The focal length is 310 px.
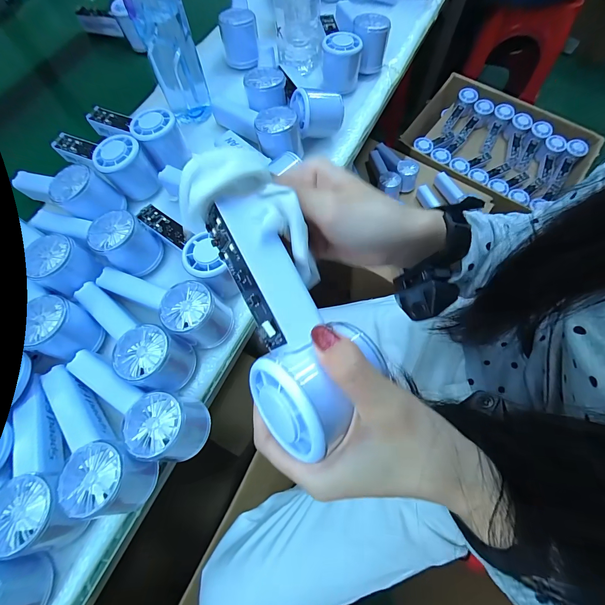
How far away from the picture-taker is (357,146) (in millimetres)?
455

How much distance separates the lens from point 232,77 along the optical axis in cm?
48.7

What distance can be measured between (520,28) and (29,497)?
169.4 cm

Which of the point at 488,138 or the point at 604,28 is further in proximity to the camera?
the point at 604,28

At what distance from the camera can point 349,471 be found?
0.510 feet

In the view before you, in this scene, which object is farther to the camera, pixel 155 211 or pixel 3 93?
pixel 3 93

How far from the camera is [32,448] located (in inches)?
10.95

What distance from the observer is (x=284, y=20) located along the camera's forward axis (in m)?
0.442

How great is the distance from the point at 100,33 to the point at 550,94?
191.1 cm

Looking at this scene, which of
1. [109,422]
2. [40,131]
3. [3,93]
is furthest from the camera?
[40,131]

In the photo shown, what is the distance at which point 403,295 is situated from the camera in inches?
9.72

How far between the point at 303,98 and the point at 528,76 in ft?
5.439

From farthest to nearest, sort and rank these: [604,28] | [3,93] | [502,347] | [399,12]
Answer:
[604,28], [3,93], [399,12], [502,347]

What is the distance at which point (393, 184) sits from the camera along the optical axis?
753 millimetres

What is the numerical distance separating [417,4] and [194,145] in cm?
50.8

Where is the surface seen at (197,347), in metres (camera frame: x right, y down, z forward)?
(-0.114, 0.048, 0.336)

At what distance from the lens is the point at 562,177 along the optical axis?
86.8 centimetres

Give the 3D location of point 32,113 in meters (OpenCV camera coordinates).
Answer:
(-0.614, -0.429, 0.704)

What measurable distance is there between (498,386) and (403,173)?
1.999 feet

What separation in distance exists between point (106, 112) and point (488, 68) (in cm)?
161.2

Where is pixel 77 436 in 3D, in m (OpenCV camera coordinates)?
(-0.207, 0.124, 0.286)

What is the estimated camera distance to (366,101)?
48.8 cm
